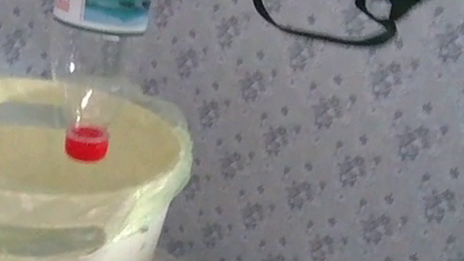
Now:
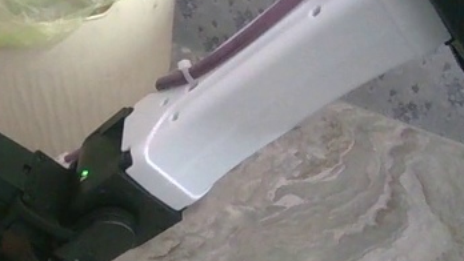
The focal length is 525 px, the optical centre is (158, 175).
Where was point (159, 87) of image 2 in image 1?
moved
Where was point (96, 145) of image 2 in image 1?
moved
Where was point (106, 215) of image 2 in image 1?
moved
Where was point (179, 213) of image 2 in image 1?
moved
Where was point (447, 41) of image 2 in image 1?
moved
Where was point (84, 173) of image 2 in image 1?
moved
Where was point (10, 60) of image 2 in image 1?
out of view
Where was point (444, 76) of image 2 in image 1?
out of view
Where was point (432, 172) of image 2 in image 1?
out of view
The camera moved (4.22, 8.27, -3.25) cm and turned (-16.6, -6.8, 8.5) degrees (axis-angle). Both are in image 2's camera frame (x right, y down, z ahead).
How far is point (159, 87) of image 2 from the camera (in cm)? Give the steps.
Match in image 1: it moved, so can't triangulate
Depth by eye ≈ 32.9 cm
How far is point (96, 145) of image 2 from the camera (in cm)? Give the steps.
Match in image 1: it moved, so can't triangulate
Depth by eye ≈ 35.2 cm
